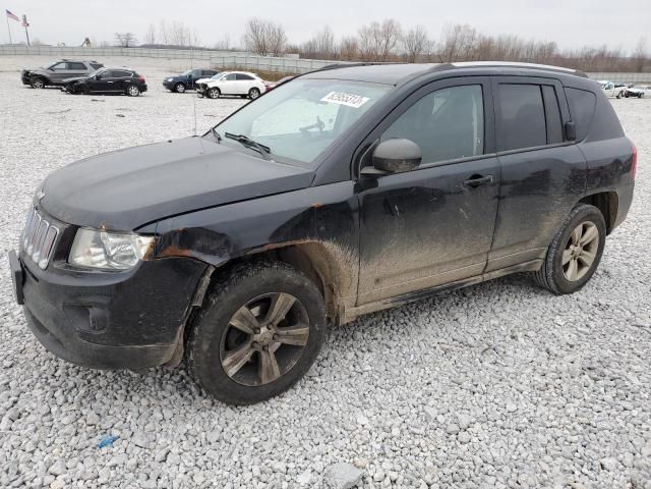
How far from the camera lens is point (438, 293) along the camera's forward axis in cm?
367

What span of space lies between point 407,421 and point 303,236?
3.89 ft

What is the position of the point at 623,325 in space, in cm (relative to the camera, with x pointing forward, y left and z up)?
(404, -233, -63)

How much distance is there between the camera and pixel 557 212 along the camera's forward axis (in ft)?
13.3

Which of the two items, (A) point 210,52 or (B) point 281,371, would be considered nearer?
(B) point 281,371

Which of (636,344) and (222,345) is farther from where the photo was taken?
(636,344)

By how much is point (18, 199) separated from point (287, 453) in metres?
6.09

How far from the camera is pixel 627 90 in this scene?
143ft

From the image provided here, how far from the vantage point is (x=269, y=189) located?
109 inches

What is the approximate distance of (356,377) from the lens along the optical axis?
10.8 ft

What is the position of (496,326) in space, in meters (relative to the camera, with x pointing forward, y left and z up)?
(3.97, -1.32, -0.63)

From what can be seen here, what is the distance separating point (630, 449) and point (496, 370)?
873 mm

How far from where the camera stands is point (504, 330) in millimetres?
3910

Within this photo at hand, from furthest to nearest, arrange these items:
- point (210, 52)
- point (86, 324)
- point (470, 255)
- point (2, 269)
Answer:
point (210, 52), point (2, 269), point (470, 255), point (86, 324)

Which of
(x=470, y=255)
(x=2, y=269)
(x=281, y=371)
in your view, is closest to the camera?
(x=281, y=371)

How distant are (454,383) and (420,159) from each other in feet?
4.64

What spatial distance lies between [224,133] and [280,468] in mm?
2385

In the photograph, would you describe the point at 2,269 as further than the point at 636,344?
Yes

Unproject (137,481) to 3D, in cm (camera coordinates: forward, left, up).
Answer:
(244, 89, -112)

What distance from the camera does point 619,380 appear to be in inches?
131

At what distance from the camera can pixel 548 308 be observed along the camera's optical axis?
14.0ft

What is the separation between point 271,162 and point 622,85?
51.9 m

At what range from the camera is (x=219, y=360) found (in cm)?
278
